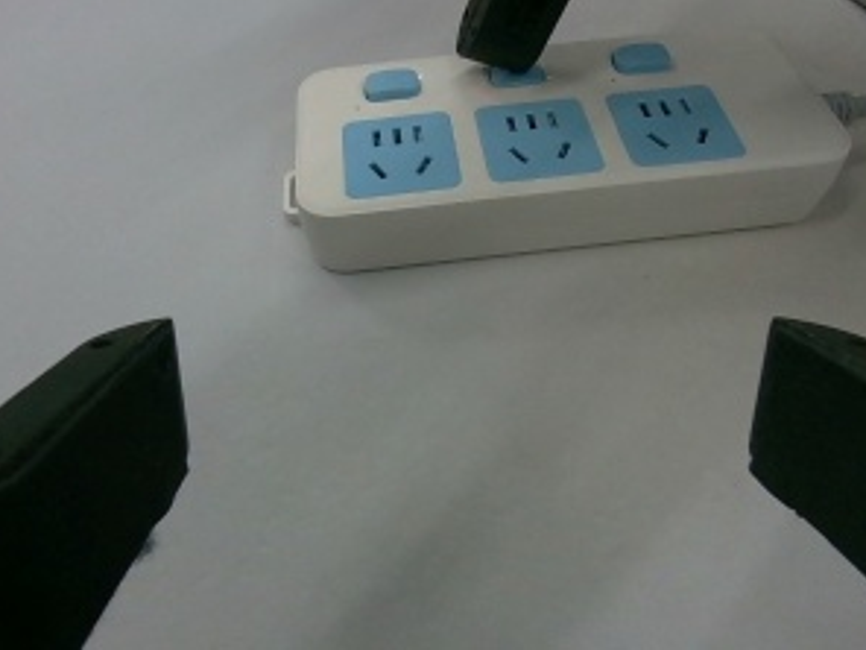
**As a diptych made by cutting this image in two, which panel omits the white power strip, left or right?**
left

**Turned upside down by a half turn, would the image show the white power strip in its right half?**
no

